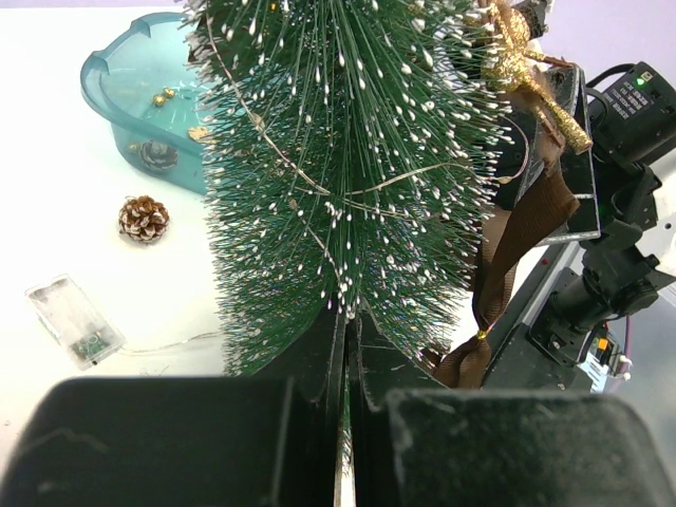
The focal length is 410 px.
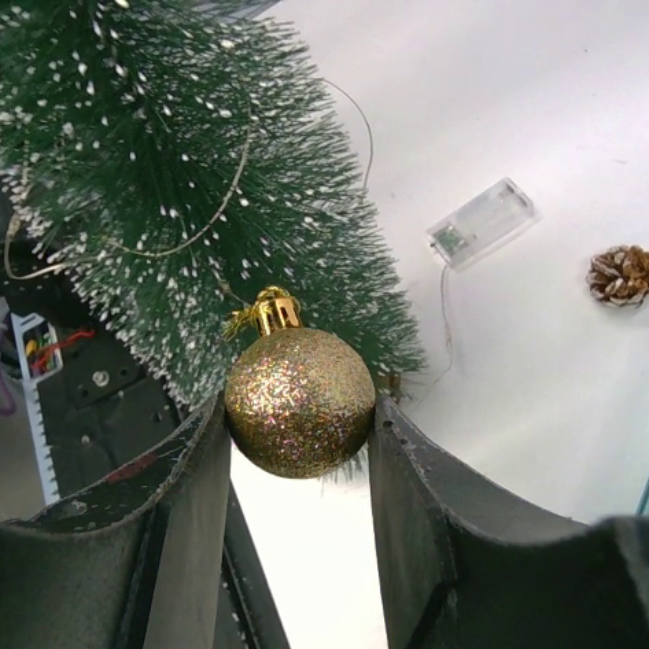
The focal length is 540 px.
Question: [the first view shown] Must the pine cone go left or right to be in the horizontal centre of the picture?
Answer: right

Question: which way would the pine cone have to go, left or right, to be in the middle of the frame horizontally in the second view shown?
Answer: left

